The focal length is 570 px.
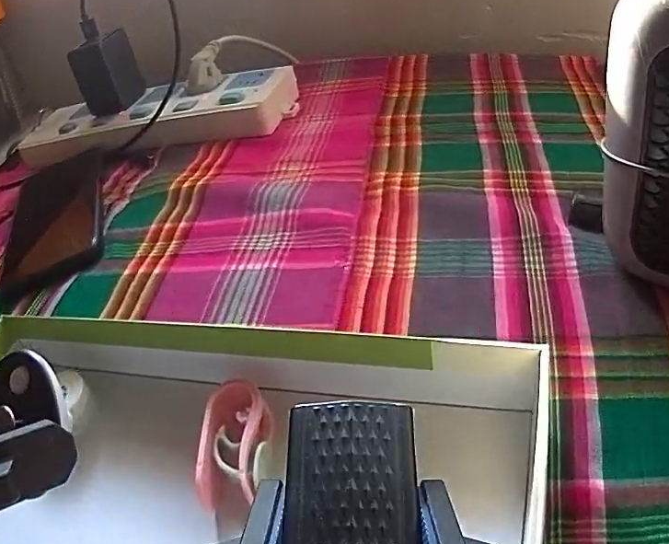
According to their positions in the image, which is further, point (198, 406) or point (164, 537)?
point (198, 406)

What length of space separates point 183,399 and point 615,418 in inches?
6.72

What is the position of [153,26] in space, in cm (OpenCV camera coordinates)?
(-18.6, -26.1, 53.2)

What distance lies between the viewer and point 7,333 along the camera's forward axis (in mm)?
243

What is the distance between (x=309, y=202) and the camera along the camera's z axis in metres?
0.32

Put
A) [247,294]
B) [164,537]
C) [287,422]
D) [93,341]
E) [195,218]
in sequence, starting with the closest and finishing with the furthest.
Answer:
[164,537], [287,422], [93,341], [247,294], [195,218]

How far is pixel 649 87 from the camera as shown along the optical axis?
17.3 cm

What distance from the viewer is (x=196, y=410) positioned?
219mm

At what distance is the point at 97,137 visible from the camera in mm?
432

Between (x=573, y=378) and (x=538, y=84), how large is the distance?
285 mm

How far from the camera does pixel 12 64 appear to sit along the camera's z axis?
1.862 ft

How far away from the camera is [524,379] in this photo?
0.589ft

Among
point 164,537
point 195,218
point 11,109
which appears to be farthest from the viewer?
point 11,109

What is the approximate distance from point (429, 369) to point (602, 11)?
421 mm

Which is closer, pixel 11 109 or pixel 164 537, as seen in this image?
pixel 164 537

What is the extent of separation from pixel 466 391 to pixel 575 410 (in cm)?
4.3

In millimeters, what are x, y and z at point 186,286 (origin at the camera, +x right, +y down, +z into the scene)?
(-75, 6, 282)

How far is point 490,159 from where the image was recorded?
327mm

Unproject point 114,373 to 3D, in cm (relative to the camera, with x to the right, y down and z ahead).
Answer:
(-10.1, 4.4, 24.3)

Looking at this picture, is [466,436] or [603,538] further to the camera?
[466,436]

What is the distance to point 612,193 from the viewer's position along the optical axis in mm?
213

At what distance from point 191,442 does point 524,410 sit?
0.413 ft

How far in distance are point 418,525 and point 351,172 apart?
0.26 m
